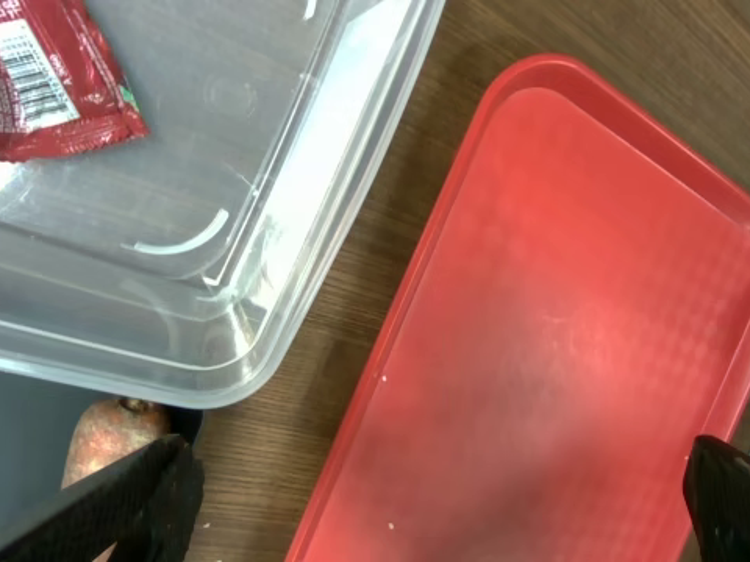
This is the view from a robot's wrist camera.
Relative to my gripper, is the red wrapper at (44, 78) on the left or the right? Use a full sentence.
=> The red wrapper at (44, 78) is positioned to the gripper's left.
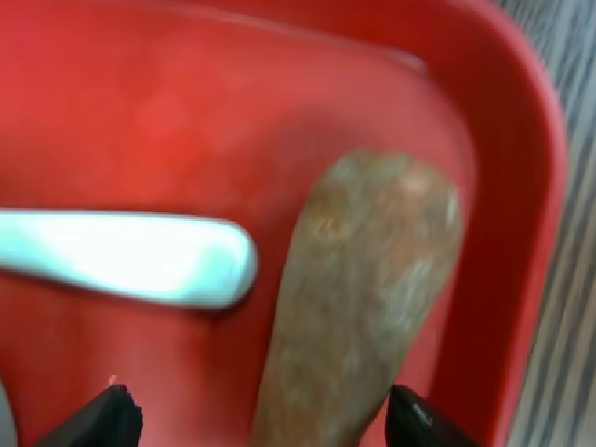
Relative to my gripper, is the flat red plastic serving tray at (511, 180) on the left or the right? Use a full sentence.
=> The flat red plastic serving tray at (511, 180) is positioned to the gripper's right.
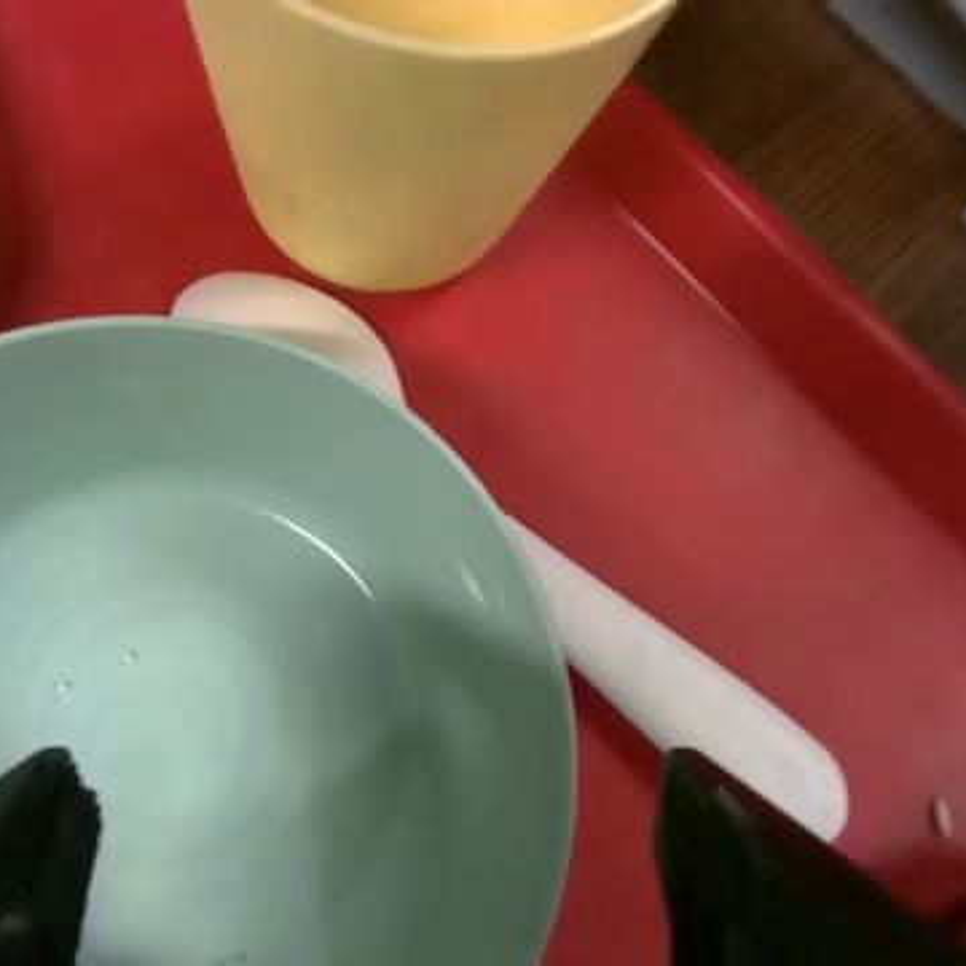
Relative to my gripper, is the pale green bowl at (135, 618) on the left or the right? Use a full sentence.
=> The pale green bowl at (135, 618) is positioned to the gripper's left.
